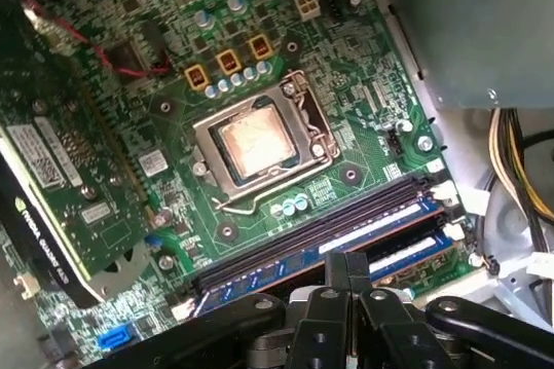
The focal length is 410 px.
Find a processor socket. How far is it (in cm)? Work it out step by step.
Location: (272, 140)
Opposite edges: (211, 174), (323, 114)
Size in pixels = √((323 - 211)² + (174 - 114)²) = 127 px
Actual size ≈ 6.8 cm
Distance = focal length · actual size / size in pixels = 410 · 6.8 / 127 = 22.0 cm
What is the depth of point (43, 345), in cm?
22.3
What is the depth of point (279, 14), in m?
0.212
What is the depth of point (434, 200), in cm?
20.6
